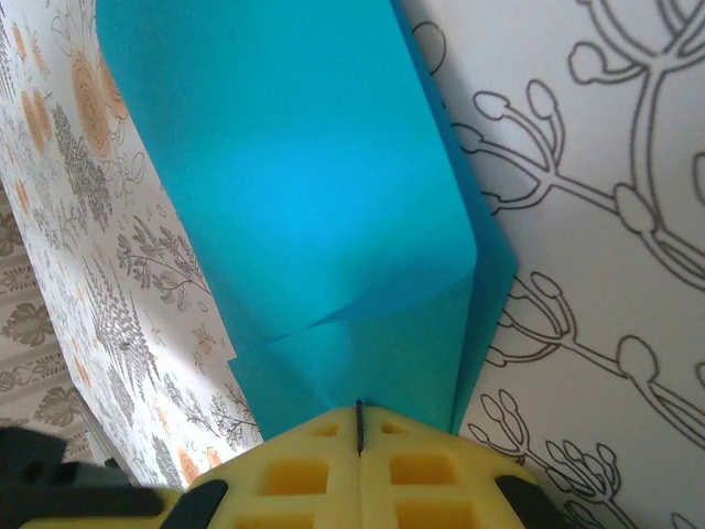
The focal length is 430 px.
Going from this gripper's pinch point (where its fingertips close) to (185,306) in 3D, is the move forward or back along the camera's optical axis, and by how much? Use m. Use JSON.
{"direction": "forward", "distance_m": 0.067}

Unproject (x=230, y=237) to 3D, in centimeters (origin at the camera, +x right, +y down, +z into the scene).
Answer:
(-3.3, -0.7, 11.3)

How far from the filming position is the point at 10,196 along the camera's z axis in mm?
525

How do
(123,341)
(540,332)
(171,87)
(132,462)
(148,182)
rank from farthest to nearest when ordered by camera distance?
(132,462) > (123,341) > (148,182) > (171,87) > (540,332)

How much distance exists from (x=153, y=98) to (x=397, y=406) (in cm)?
10.6

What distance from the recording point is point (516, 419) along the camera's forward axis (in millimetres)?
65

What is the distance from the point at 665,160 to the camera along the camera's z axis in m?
0.043

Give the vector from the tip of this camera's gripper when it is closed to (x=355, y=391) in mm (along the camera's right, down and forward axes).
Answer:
(-1, -8, 0)

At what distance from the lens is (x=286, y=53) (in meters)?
0.076

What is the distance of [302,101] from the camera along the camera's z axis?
0.077 meters

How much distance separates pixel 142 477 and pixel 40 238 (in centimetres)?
25.4

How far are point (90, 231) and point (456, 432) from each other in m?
0.246

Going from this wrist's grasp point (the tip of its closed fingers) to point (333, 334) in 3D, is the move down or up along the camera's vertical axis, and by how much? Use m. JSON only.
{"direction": "up", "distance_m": 0.020}

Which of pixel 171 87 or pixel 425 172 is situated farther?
pixel 171 87

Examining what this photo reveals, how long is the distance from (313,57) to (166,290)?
12.9 centimetres

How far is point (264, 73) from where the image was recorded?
8.2 centimetres

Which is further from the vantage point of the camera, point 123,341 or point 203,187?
point 123,341

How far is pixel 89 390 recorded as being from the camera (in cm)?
49.3

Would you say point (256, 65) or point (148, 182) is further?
point (148, 182)

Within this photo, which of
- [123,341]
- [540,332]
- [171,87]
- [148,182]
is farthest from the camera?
[123,341]

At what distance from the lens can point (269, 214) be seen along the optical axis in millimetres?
97

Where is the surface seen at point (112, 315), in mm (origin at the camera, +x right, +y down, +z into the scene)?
(-152, 32, 267)

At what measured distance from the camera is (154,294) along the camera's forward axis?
0.186m

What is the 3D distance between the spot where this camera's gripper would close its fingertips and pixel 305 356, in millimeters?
22

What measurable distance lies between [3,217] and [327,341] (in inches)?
28.00

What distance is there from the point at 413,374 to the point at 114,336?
26.8 cm

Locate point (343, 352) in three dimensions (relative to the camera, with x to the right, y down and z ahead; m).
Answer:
(-0.003, 0.019, 0.092)
